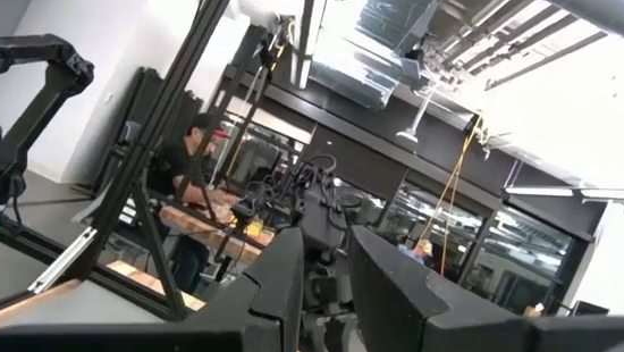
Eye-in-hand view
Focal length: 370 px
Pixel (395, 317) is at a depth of 0.2 feet.
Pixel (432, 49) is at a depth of 11.0 feet.
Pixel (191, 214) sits 5.8 feet from the camera.
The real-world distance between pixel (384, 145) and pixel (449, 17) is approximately 5.8 feet.
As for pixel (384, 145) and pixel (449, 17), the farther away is pixel (384, 145).
